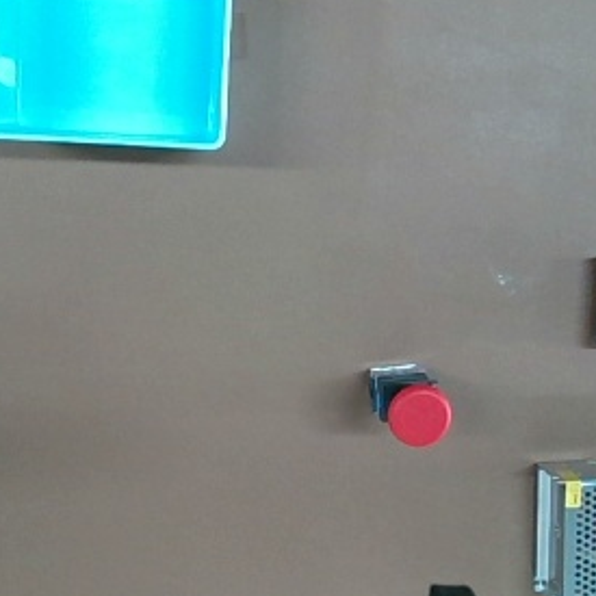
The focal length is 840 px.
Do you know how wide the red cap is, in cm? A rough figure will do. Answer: About 4 cm.
